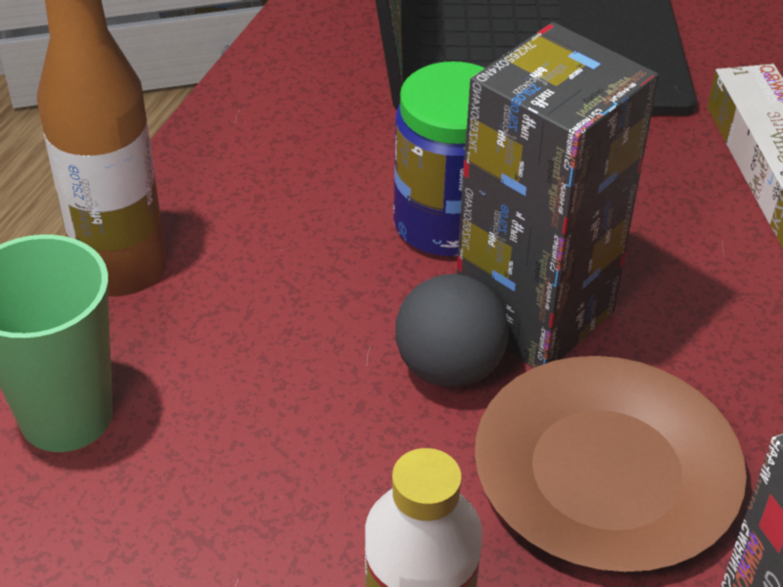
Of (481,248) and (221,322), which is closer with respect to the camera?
(481,248)

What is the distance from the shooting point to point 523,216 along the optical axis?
0.75 metres

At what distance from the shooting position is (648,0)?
3.536 feet

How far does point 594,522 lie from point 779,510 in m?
0.17

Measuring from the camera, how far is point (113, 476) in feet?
2.48

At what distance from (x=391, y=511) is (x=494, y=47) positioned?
1.707 feet

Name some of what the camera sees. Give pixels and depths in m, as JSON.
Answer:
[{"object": "plate", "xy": [610, 464], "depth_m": 0.761}, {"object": "box", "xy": [553, 185], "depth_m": 0.715}]

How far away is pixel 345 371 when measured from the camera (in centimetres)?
81.3

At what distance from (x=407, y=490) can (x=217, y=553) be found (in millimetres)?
177

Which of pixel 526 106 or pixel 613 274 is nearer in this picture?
pixel 526 106

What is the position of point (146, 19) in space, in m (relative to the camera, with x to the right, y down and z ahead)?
(-0.447, -0.501, 2.460)

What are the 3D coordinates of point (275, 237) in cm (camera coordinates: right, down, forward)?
(-7.7, -3.7, 89.5)

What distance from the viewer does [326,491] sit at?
0.75 meters

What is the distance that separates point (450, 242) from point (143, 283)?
0.648 ft

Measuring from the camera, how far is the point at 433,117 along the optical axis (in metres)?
0.81

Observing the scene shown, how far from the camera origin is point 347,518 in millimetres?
738

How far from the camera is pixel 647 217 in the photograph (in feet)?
3.00

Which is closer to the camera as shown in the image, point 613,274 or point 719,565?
point 719,565
